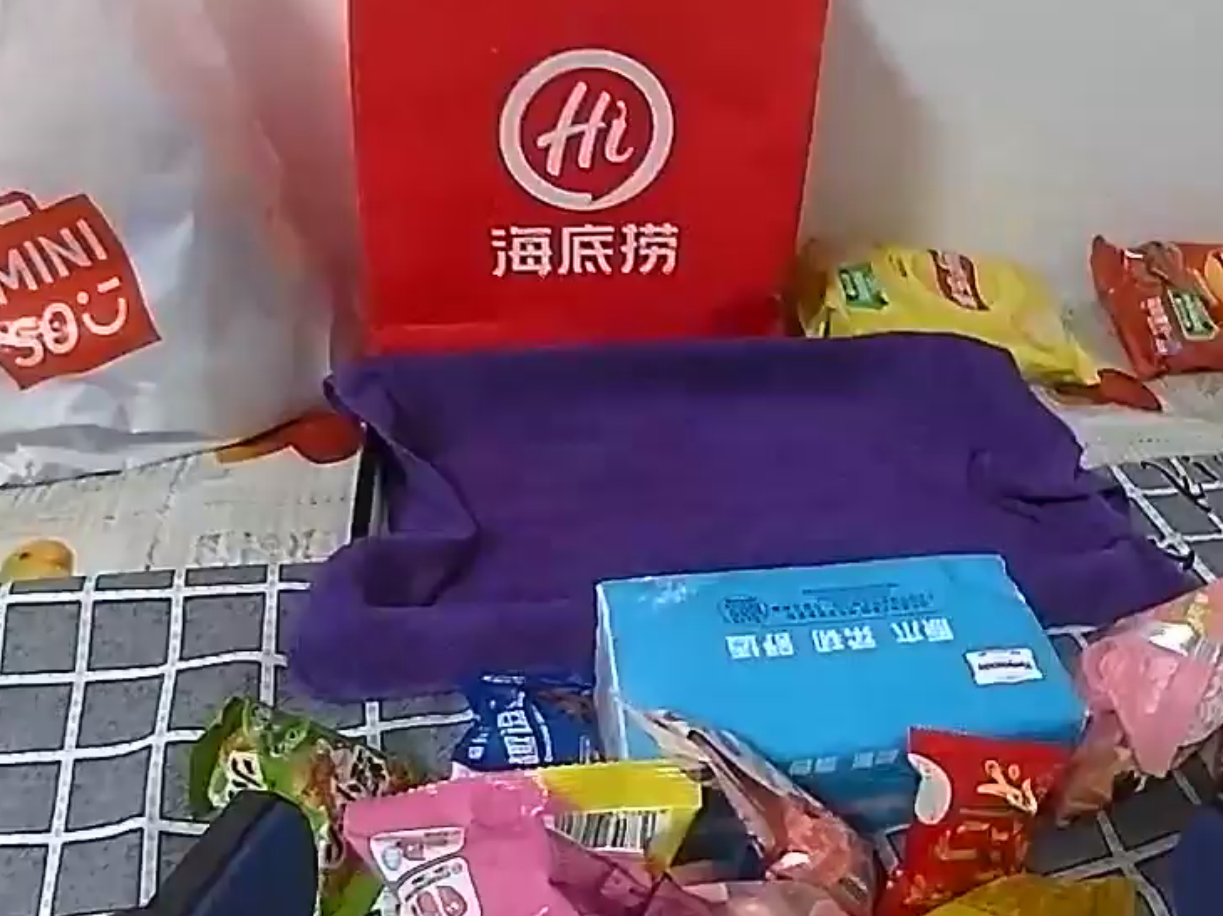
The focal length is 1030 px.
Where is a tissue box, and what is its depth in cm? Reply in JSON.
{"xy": [816, 662], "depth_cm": 33.3}
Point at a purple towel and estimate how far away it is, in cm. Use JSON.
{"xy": [536, 473], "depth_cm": 49.6}
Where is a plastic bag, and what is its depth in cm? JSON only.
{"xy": [25, 156], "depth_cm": 35.1}
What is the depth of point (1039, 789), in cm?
31.3
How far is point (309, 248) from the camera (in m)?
0.498
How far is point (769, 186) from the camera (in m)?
0.512
